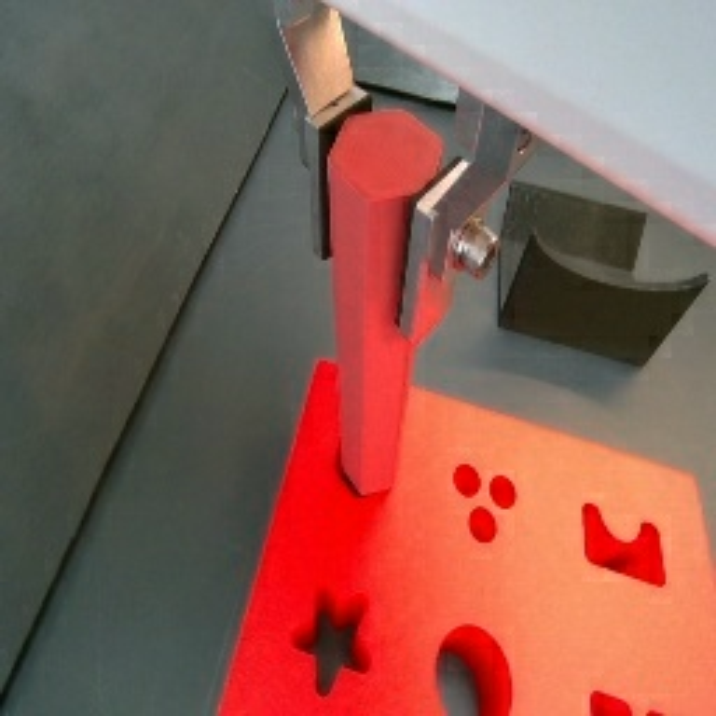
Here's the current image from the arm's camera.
Looking at this photo, what's the depth of point 611,667? In centimetres, please. Return JSON.
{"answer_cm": 20.4}
How much further from the lens than point 331,155 is point 205,597? In centimetres, please. Return JSON.
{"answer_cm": 13.8}
Between point 510,689 and point 163,261, how much farther out is the latter? In centimetres, please. Return JSON.
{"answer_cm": 13.5}
Depth to point 359,194, please. In centimetres, please. Return JSON.
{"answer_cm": 11.1}
Is point 613,255 more than 50 centimetres from where the picture was taken? Return JSON.
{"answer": false}
how far point 331,155 from point 510,689
In centimetres, please. Return JSON.
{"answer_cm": 19.1}
